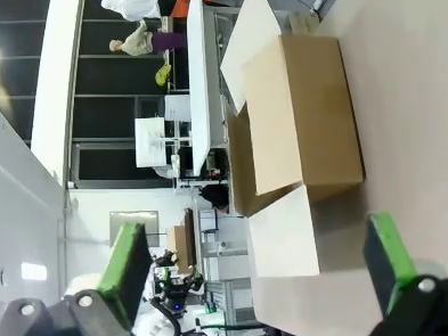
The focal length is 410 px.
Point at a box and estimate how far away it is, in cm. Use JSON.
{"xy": [303, 137], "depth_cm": 59.0}
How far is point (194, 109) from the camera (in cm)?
241.5
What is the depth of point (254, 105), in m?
0.697
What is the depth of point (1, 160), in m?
3.659
